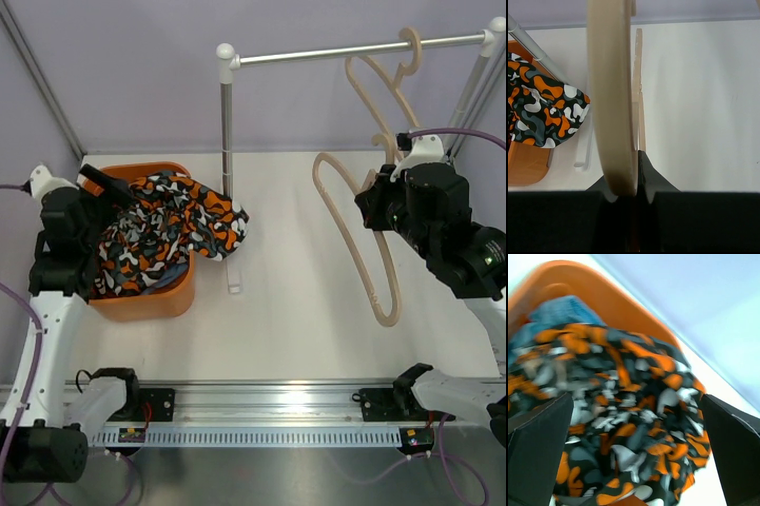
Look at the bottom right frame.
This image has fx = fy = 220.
State the distance between the gripper fingertips and the camouflage shorts at pixel column 628, row 392. Answer in m. Roughly 0.153m.
What is the current distance between the fingertips and the light blue shorts at pixel column 563, row 310, in m? Roughly 0.239m.
